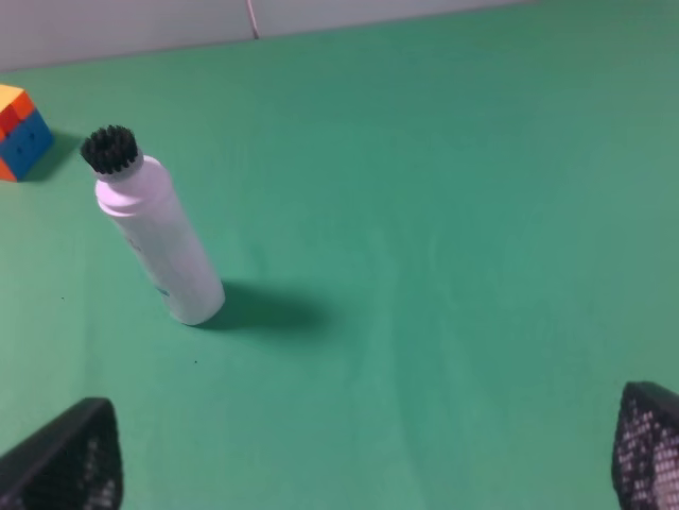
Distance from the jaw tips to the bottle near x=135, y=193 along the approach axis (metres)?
Along where the gripper points, the separation between its tips and the bottle near x=135, y=193 is 0.227 metres.

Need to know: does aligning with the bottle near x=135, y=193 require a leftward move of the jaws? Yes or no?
yes

